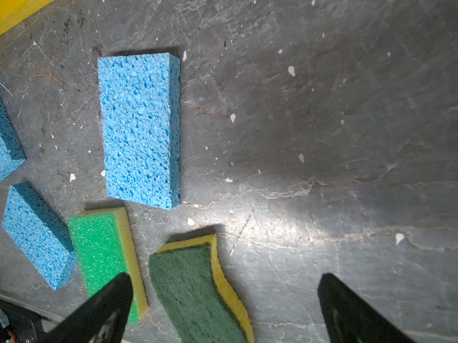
1. Which is nearer to bumping into the top border of the picture: the light blue sponge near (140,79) or the bottom scourer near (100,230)?
The light blue sponge.
2. Say someone nudges the bottom scourer straight toward the middle of the picture. Would it slide right or left?
Right.
3. With pixel rows counted downward from the top edge, which has the larger row number, the light blue sponge or the bottom scourer?
The bottom scourer.
